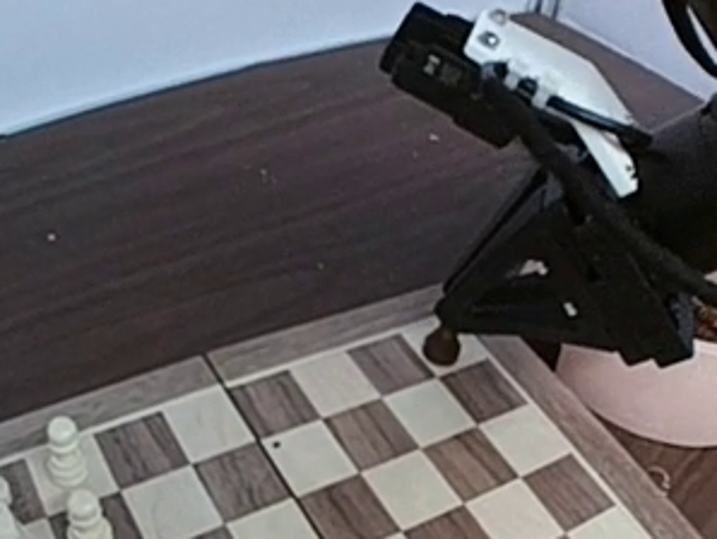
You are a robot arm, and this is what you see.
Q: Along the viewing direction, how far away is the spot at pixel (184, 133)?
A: 548 mm
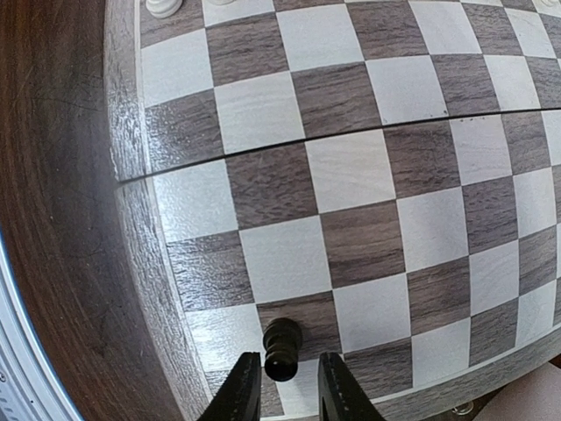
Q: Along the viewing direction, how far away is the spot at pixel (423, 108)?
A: 107 mm
